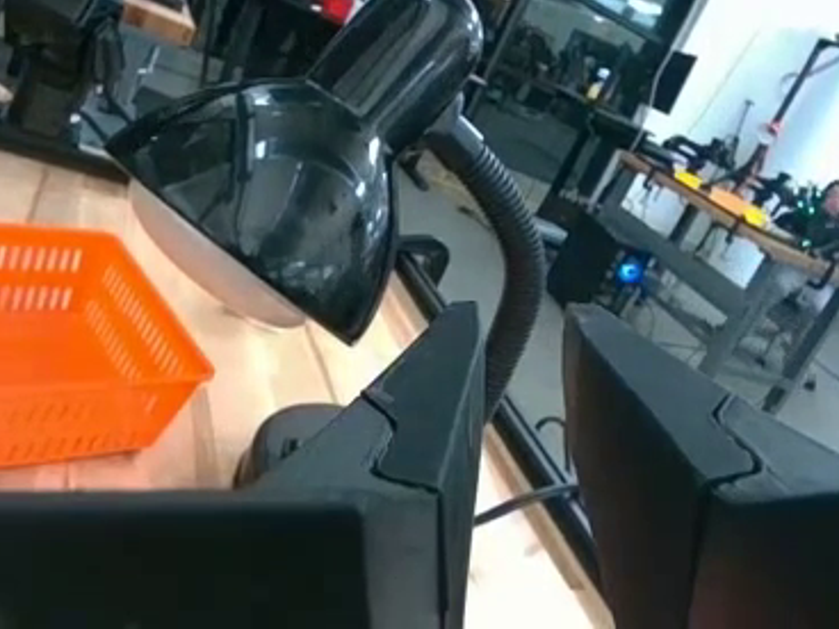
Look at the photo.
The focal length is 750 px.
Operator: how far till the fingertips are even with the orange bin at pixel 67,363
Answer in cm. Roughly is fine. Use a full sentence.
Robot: Along where the gripper points, the separation between its tips and the orange bin at pixel 67,363 is 26cm.
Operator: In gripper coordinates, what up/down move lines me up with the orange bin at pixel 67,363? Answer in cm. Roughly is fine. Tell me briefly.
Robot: You'd move 17cm down.
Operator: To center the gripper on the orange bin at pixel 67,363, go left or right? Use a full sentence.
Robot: The lateral correction needed for the orange bin at pixel 67,363 is to the left.
